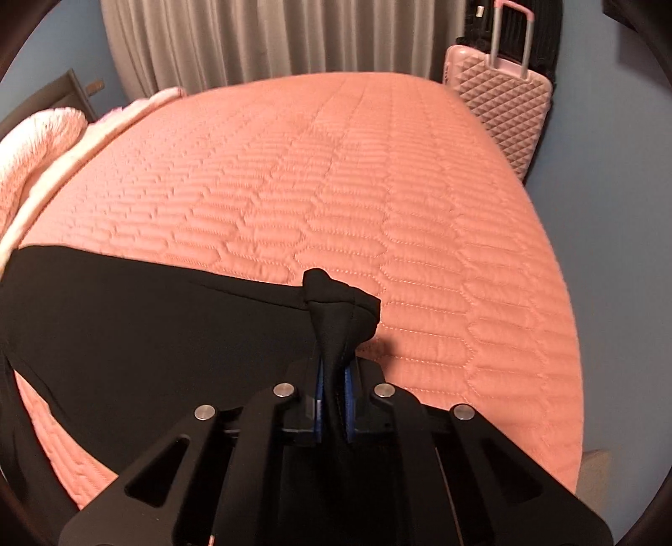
distance from camera to point (533, 156)?
1: 18.2 centimetres 2: 36.2 centimetres 3: 143.8 centimetres 4: 72.2 centimetres

4

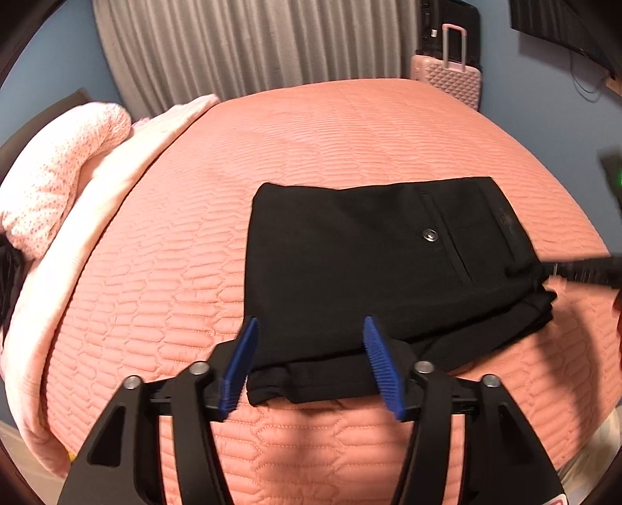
distance from camera to point (126, 197)?
1: 80.7 centimetres 2: 44.8 centimetres

2

